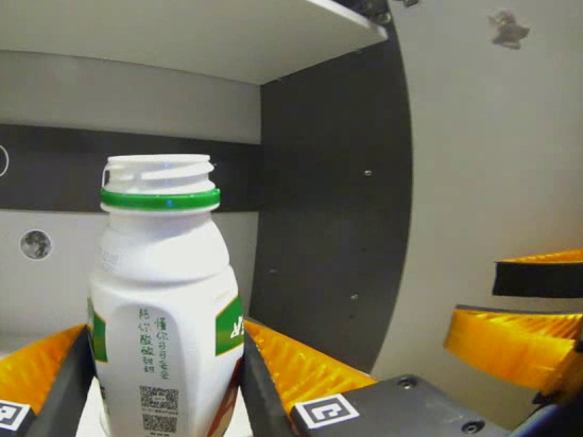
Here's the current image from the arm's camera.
Order the point at (164, 321) and the point at (160, 76) by distance to the camera: which is closest?
the point at (164, 321)
What is the depth value of the point at (281, 1)? I need it in cm.
25.3 centimeters
i need the depth for the point at (283, 414)
I need it in cm.
8.6 centimeters
When you look at this photo, can you tell me which of the two, the point at (78, 40) or the point at (73, 184), is positioned farther away from the camera that took it?
the point at (73, 184)
So how far is the point at (281, 1) from the point at (164, 321)? I need it in cm.
30.4 centimeters
What is the direct line distance between the point at (160, 76) and the point at (213, 200)? I need it in cm.
39.9 centimeters
I want to know how far the point at (213, 200) is from the camera. I need it in cm.
10.0 centimeters
